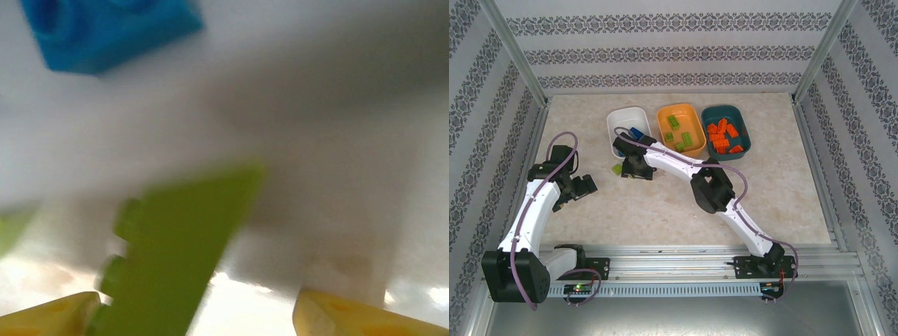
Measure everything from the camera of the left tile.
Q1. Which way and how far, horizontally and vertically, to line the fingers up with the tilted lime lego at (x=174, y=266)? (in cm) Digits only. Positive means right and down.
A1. [-0.6, -2.4]

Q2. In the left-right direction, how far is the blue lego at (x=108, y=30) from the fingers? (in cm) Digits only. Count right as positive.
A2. -1.9

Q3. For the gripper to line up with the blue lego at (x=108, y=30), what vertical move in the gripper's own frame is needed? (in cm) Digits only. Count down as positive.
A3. -7.5

